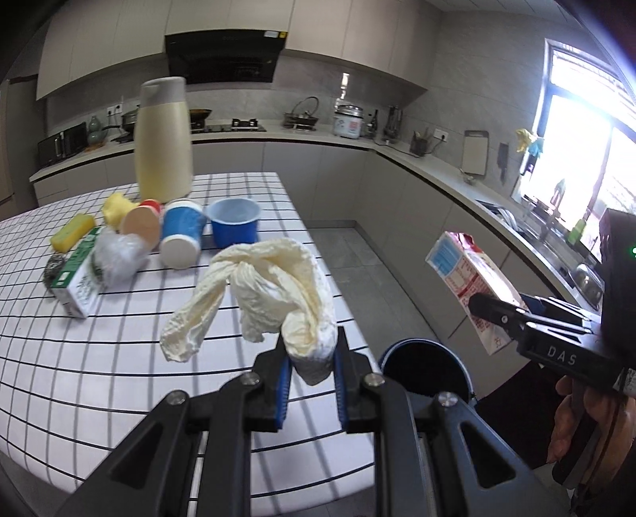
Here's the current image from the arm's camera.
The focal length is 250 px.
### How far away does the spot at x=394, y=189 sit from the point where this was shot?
1.53 metres

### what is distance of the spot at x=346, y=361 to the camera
0.08 metres

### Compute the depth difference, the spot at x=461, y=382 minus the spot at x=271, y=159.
-1.11 metres

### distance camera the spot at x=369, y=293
1.54 metres

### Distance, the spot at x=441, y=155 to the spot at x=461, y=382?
1.86 metres

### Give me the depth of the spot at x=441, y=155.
1.63 metres

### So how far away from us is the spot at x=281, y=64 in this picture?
1.45 metres

